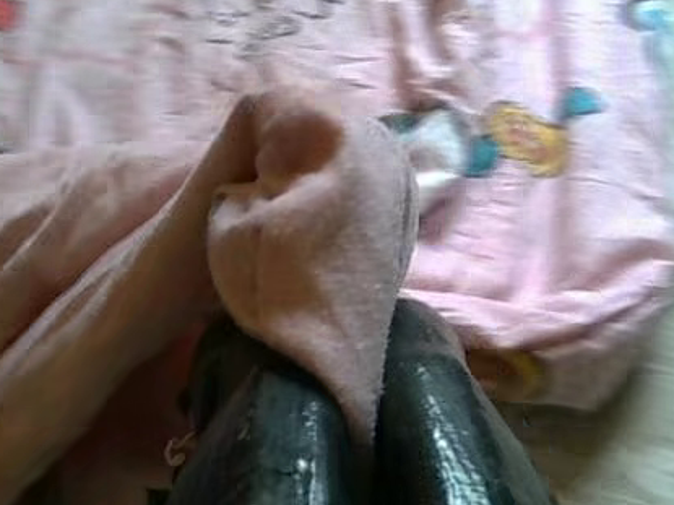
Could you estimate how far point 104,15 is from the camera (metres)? The camera is 0.576 metres from point 104,15.
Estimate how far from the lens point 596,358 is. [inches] Point 596,358 sits about 14.1 inches away.
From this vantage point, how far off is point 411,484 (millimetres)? Its depth is about 57 millimetres.
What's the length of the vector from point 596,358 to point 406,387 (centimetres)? Approximately 32.8 centimetres.
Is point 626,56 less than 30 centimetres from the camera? No
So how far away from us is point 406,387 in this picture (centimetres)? Maybe 6.4 centimetres.
